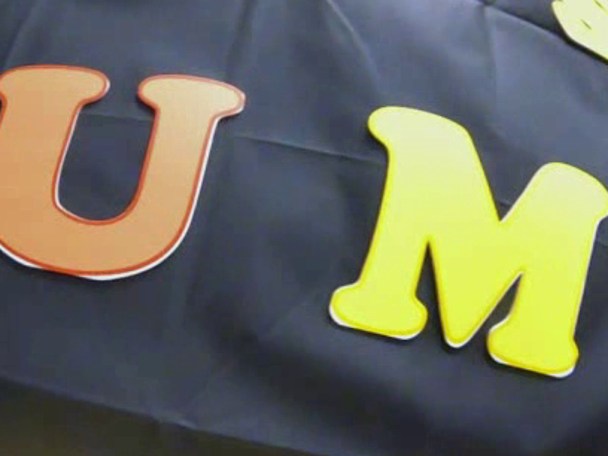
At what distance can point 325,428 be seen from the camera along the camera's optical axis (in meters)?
0.499

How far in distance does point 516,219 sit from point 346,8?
0.359 metres

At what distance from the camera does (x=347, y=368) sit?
508 millimetres

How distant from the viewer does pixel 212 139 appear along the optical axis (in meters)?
0.535

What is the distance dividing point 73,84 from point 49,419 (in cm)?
48.3

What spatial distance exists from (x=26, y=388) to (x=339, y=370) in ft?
1.222

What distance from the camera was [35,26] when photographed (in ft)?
1.811

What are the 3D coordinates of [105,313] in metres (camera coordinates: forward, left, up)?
(0.488, 0.221, -0.104)

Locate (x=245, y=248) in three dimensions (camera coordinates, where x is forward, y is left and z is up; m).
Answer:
(0.519, 0.064, -0.025)

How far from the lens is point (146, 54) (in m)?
0.553

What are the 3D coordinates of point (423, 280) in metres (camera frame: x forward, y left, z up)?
(0.529, -0.137, -0.061)

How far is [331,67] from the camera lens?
22.06 inches

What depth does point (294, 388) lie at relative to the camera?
1.640ft

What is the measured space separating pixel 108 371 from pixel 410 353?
34.7 centimetres

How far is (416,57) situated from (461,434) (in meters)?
0.524

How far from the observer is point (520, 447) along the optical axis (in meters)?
0.523

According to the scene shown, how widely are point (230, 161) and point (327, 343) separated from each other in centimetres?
25.3

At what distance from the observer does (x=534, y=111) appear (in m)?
0.579
